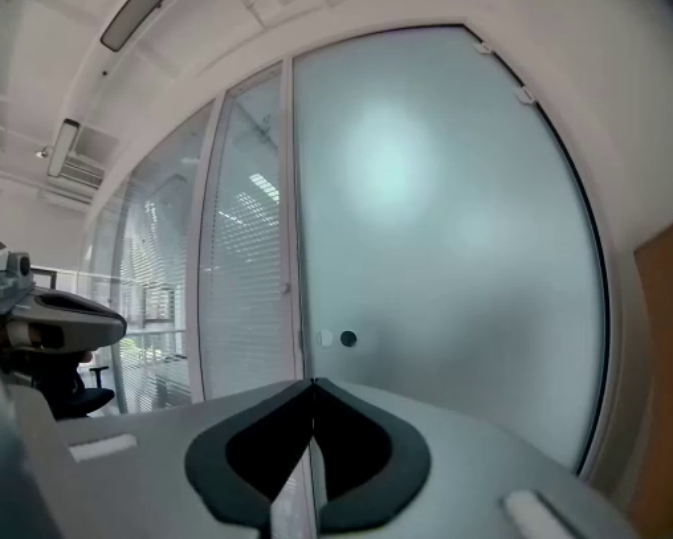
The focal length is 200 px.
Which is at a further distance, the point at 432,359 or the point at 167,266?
the point at 167,266

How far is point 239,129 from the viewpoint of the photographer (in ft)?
2.276

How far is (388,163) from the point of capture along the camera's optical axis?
505 mm

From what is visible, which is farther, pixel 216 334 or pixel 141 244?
pixel 141 244

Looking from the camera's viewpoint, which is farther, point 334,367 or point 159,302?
point 159,302

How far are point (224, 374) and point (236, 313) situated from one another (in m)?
0.213

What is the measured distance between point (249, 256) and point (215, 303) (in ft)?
0.682

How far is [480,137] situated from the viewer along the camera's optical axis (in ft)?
1.447

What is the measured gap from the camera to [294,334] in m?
0.484

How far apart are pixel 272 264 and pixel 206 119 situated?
38.55 inches

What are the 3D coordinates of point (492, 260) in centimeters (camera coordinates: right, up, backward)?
(35.4, 2.5, -40.0)

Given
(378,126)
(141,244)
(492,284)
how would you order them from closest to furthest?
(492,284), (378,126), (141,244)

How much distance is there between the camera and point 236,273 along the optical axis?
576mm

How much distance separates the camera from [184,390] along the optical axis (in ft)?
1.896

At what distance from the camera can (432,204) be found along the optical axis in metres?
0.457

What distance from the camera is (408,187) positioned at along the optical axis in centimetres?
48.1

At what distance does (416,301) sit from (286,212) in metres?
0.412

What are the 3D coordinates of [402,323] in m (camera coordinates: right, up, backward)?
(0.150, -0.121, -0.436)

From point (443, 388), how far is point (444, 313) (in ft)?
0.565

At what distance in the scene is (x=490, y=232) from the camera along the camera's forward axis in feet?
1.341

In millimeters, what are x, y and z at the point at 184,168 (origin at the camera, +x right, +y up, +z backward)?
(-729, 509, -772)

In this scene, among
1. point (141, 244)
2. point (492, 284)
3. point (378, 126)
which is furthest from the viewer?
point (141, 244)

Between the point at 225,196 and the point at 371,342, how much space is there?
679 mm
